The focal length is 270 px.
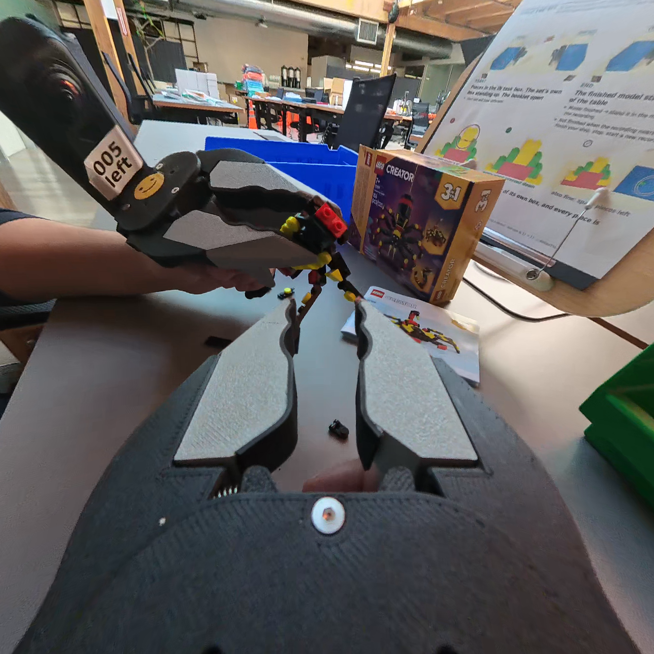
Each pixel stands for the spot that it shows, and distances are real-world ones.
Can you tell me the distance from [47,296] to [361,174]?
0.395m

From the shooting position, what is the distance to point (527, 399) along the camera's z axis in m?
0.241

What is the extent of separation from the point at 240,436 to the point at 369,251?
381 millimetres

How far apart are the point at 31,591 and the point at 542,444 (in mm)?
312

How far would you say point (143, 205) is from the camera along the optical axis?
0.613ft

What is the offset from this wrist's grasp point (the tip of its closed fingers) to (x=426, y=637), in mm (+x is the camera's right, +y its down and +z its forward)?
(14, 56, -115)

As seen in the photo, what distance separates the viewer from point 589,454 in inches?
8.11

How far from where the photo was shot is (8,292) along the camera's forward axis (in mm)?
265

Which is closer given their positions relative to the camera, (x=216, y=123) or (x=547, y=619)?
(x=547, y=619)

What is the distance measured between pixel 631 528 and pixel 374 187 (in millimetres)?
389

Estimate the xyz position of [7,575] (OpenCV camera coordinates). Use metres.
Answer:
(-0.150, 0.116, 0.129)

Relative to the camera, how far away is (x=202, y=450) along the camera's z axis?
0.064 meters

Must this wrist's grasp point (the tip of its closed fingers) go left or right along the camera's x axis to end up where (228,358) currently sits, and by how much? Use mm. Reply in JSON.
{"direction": "left", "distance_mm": 33}

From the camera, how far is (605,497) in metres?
0.183

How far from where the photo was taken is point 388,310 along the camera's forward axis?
1.035 feet

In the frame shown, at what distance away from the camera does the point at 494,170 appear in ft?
1.081

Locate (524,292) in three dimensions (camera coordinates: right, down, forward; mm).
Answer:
(274, -48, 382)

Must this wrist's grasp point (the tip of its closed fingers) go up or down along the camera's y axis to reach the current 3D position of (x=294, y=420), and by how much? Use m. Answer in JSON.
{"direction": "down", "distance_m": 0.041}

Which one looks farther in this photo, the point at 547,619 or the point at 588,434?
the point at 588,434

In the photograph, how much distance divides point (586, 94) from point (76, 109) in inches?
17.02

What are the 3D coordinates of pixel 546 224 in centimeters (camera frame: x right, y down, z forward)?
(22.6, -10.5, 28.3)

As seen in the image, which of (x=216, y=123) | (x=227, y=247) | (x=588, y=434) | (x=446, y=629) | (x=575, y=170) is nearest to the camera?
(x=446, y=629)

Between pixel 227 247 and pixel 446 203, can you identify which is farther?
pixel 446 203

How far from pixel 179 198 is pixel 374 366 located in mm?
178

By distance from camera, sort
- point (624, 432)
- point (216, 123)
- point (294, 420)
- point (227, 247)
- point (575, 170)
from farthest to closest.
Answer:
point (216, 123), point (575, 170), point (624, 432), point (227, 247), point (294, 420)

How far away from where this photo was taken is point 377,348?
0.322 ft

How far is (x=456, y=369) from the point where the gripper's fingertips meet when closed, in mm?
166
